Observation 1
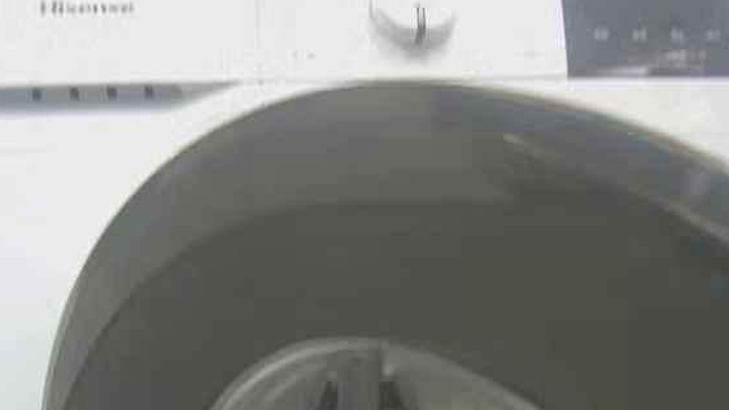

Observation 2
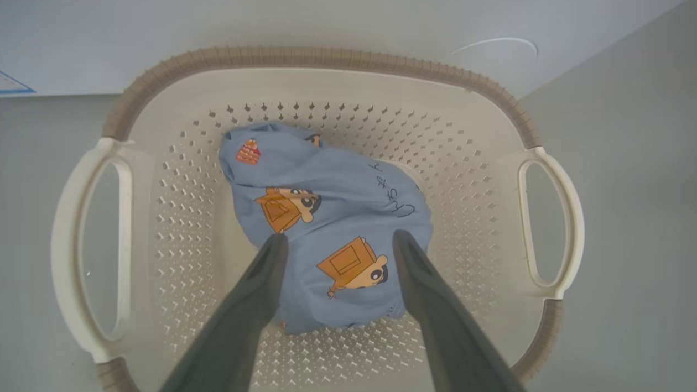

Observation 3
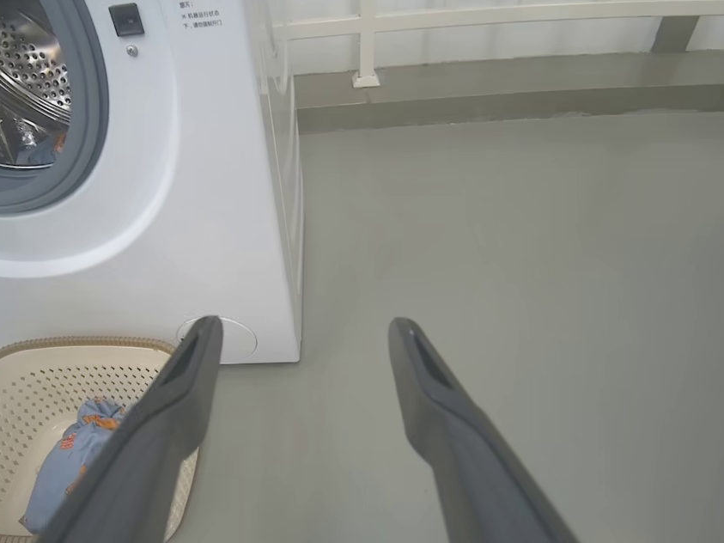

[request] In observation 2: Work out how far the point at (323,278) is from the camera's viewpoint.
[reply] about 18.9 cm
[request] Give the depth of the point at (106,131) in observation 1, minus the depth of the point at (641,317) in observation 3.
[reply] -26.7 cm
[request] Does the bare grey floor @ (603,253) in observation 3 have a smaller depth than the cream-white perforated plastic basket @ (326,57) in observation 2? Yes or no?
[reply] no
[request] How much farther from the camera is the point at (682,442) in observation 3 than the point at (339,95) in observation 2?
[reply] 31.5 cm
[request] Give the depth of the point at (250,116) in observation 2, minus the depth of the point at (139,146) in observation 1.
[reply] -16.2 cm
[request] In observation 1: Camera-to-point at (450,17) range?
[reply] about 37.6 cm
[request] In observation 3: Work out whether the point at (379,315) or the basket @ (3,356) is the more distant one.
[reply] the point at (379,315)
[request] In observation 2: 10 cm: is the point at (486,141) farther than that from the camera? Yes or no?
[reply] yes
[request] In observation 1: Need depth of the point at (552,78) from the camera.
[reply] about 38.4 cm
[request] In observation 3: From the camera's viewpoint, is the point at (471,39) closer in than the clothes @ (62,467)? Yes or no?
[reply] no
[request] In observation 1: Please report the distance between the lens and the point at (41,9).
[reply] about 36.0 cm
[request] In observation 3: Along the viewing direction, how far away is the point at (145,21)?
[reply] about 27.6 cm
